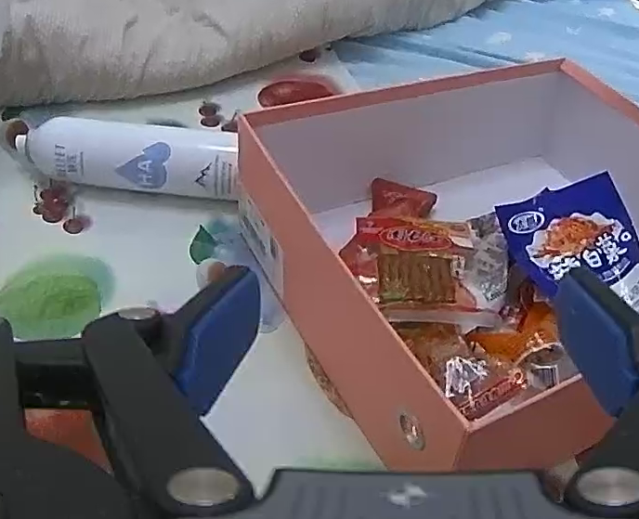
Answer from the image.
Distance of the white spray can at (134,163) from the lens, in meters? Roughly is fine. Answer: about 0.58 m
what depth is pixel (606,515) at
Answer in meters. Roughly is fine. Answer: about 0.06 m
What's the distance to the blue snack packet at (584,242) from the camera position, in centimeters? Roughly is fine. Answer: about 50 cm
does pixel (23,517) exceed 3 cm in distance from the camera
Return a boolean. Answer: true
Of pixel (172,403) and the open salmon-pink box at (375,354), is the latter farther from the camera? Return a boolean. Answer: true
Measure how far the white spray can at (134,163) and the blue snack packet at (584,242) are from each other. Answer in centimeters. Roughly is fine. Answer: about 37 cm
